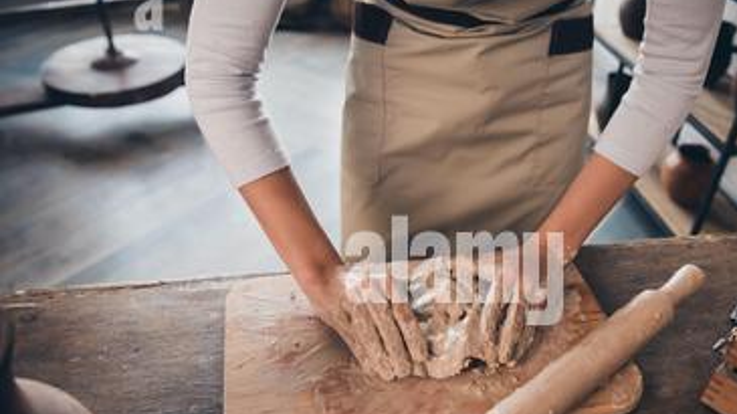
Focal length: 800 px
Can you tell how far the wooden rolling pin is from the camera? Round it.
It's 83 cm away.
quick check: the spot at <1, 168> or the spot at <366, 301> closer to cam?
It's the spot at <366, 301>.
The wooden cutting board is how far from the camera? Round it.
About 86 cm from the camera.
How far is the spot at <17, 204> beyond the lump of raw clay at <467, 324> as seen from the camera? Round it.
I'd say 139 cm.
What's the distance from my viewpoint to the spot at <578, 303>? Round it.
About 100 cm.
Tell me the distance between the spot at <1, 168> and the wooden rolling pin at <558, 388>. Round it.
Close to 228 cm.
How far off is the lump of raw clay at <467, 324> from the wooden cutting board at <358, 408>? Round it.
The distance is about 16 cm.
